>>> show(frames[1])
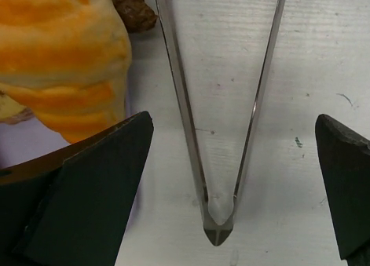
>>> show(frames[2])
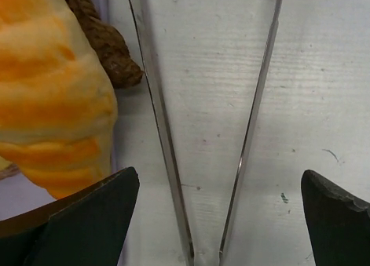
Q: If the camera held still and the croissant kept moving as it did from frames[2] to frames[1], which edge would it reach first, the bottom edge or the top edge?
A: the top edge
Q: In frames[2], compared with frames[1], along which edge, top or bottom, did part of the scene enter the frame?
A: top
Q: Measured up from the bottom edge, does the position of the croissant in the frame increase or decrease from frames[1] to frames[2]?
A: decrease
